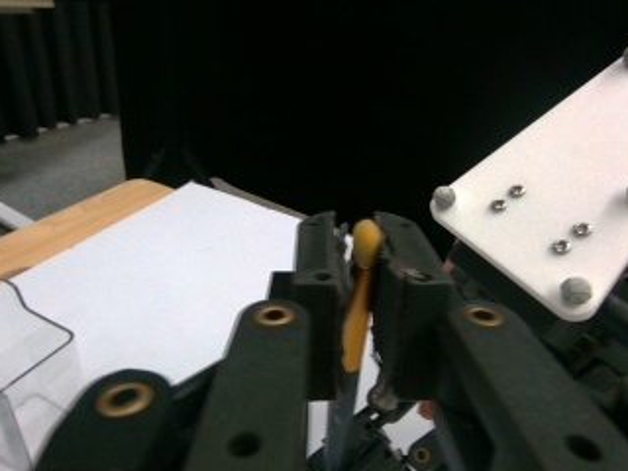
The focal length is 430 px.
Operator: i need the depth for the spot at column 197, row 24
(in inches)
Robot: 51.7 in, roughly.
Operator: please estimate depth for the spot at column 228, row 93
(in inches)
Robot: Roughly 54.0 in from the viewpoint.
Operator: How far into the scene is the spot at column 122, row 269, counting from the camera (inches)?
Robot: About 16.8 in from the camera.
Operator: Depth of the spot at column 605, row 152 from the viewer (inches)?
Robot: Estimated at 4.6 in.
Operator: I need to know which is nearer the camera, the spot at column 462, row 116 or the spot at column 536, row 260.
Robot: Closer: the spot at column 536, row 260
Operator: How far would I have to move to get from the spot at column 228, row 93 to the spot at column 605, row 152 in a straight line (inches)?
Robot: ~54.1 in
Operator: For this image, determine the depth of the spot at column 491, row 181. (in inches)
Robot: I'd estimate 5.0 in.
